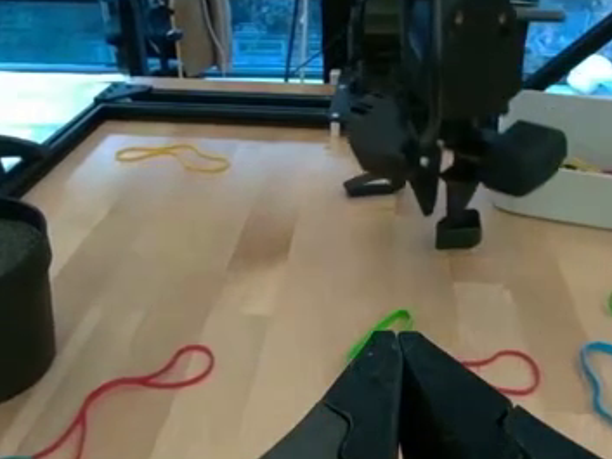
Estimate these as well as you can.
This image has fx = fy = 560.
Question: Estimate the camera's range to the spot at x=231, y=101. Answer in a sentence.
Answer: The camera is separated from the spot at x=231, y=101 by 781 mm.

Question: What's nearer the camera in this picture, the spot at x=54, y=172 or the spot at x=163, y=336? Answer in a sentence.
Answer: Comparing how far the spot at x=54, y=172 and the spot at x=163, y=336 are from the camera, the nearer is the spot at x=163, y=336.

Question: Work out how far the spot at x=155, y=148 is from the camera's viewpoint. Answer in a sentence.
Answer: The distance between the lens and the spot at x=155, y=148 is 690 mm.

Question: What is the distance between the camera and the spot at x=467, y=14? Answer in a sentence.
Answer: The spot at x=467, y=14 has a depth from the camera of 308 mm.

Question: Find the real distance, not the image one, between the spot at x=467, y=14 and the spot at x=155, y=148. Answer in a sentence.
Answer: The estimated distance from the spot at x=155, y=148 to the spot at x=467, y=14 is 468 mm.

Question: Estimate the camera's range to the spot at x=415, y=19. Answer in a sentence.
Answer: In this image, the depth of the spot at x=415, y=19 is roughly 349 mm.

